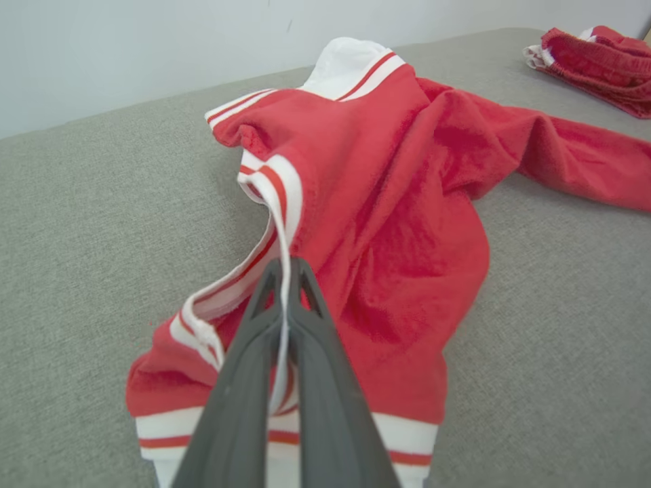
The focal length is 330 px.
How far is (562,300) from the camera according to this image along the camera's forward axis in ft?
0.655

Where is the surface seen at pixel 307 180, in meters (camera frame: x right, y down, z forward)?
(-0.008, -0.027, 0.139)

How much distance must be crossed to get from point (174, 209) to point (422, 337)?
0.517 ft

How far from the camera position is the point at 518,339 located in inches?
7.14

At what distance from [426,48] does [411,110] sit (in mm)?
305

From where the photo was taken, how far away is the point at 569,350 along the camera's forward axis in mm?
185

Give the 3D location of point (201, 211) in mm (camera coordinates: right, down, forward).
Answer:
(-78, -20, 199)

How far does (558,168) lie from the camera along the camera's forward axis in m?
0.231

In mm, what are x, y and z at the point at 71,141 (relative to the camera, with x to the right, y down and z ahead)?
(-216, -88, 252)

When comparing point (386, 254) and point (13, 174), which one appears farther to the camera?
point (13, 174)

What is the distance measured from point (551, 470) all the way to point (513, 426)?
0.075 feet

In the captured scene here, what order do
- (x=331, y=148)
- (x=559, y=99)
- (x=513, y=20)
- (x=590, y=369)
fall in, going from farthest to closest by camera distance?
(x=513, y=20), (x=559, y=99), (x=590, y=369), (x=331, y=148)

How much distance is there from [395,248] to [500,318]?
0.224 feet

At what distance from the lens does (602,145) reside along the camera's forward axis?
254mm

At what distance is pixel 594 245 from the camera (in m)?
0.227

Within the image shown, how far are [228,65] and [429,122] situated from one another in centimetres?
41.9

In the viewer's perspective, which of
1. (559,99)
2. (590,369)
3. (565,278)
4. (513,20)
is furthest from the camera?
(513,20)

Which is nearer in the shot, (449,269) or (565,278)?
(449,269)

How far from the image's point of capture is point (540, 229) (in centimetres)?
22.6

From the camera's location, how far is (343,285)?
0.493 ft

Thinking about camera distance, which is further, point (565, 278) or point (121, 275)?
point (565, 278)

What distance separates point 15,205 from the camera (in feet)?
0.637

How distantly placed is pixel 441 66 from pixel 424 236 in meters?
0.299
